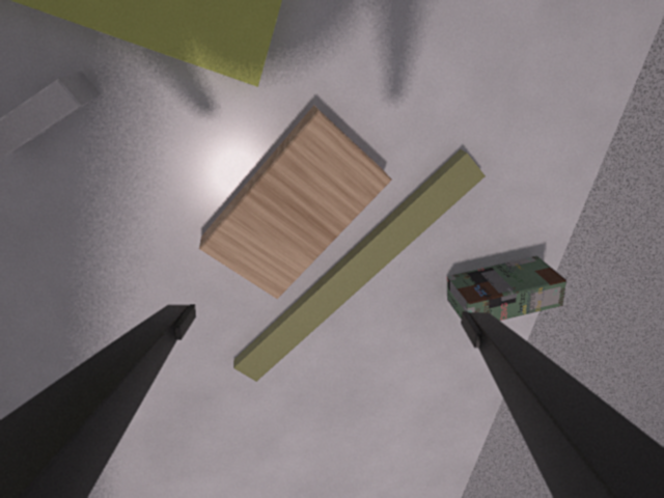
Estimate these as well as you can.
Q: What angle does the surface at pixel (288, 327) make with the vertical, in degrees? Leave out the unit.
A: 89
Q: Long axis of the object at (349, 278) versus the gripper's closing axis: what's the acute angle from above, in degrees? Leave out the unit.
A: 45
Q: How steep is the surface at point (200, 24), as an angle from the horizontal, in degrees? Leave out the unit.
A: 0
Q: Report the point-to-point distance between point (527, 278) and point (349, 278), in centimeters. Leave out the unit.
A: 10.7
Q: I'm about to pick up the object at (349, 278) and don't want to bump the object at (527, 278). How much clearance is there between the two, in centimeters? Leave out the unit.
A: 4.1
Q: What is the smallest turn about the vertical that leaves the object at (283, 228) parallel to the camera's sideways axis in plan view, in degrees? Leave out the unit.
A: 47
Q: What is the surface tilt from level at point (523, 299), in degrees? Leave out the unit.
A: 0
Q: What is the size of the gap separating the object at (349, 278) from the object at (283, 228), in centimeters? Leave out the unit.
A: 1.8
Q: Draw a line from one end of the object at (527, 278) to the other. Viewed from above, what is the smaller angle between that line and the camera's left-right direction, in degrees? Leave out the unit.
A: 8
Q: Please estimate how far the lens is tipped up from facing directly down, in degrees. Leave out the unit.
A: 30
